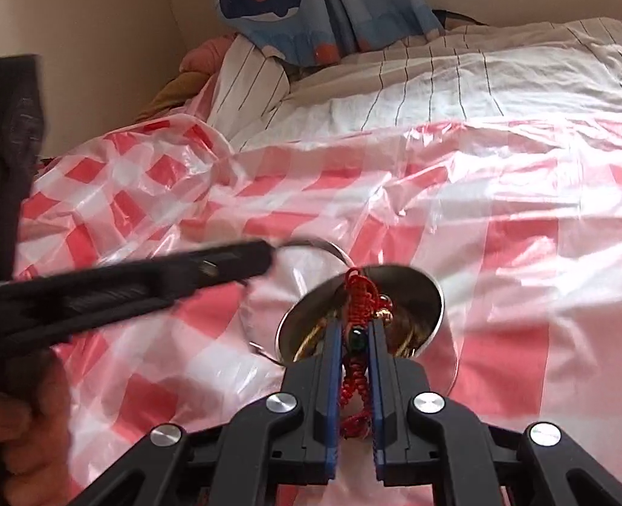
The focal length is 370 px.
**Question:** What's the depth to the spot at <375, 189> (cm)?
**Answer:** 37.1

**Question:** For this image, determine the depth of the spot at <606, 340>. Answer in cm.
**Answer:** 13.9

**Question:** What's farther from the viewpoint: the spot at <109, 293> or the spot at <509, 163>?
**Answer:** spot at <509, 163>

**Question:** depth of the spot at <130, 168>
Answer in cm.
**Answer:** 54.0

